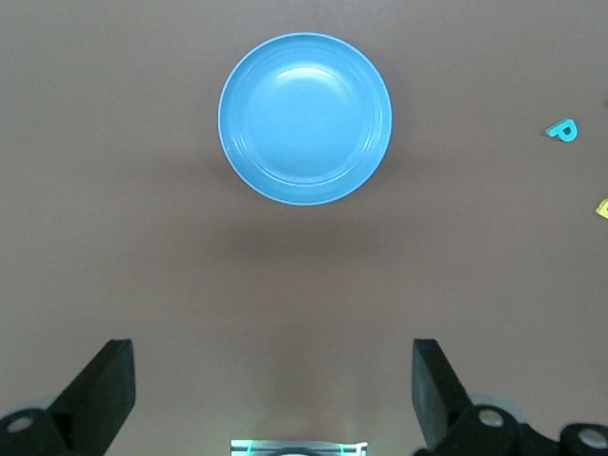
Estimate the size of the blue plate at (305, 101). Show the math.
Real size ≈ 19.7 cm
Edges: (218, 118), (391, 118)
Size in the image = 391 − 218 = 173 px
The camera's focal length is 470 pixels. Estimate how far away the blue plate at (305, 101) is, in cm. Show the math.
Distance from the camera = focal length × real size / size in the image = 470 × 19.7 / 173 = 53.5 cm
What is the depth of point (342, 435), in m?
0.666
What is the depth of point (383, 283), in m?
0.610
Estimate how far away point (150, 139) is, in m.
0.564
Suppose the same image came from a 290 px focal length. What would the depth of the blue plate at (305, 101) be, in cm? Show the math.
Distance from the camera = focal length × real size / size in the image = 290 × 19.7 / 173 = 33.0 cm
